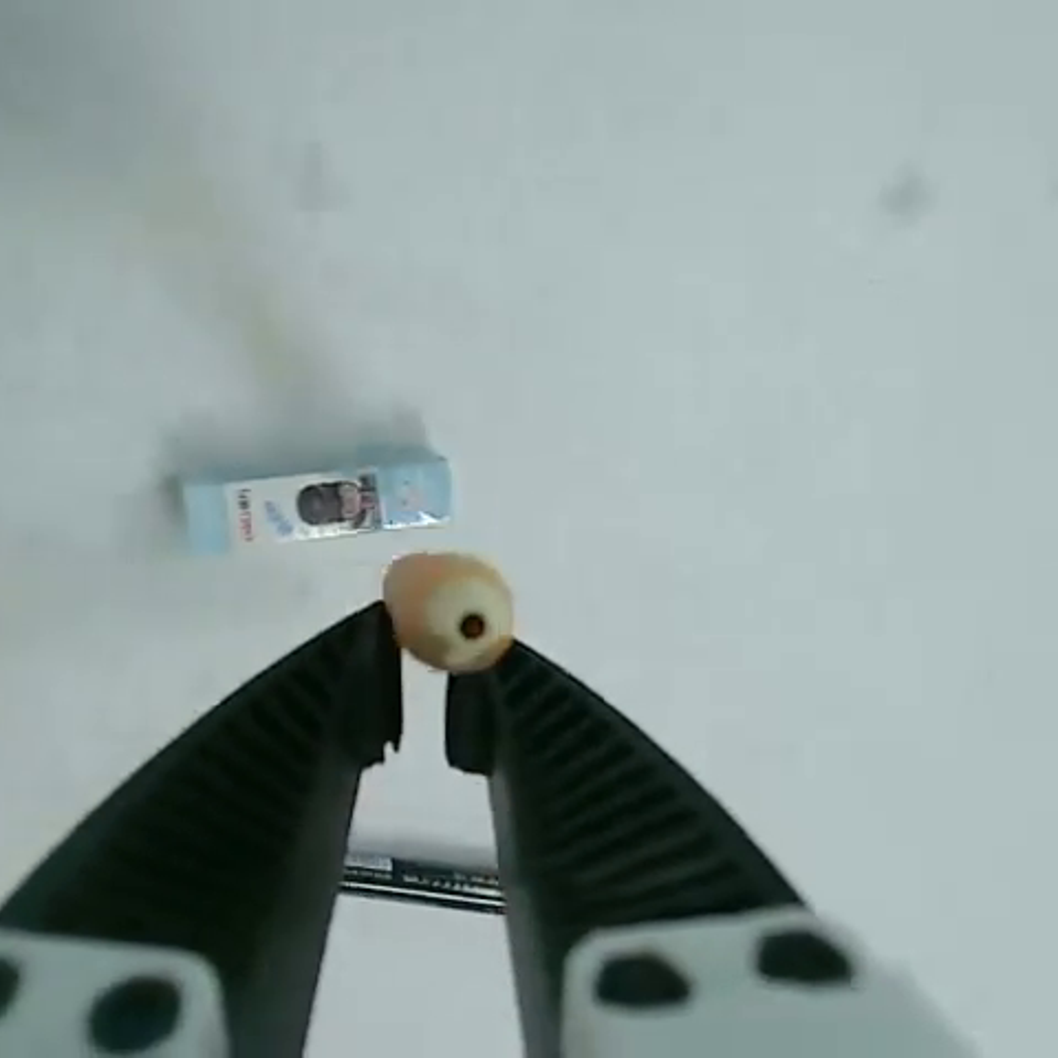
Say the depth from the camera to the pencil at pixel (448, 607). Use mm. The camera is 127 mm from the pencil at pixel (448, 607).
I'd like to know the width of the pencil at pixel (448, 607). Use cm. I'd put it at 1.6 cm.
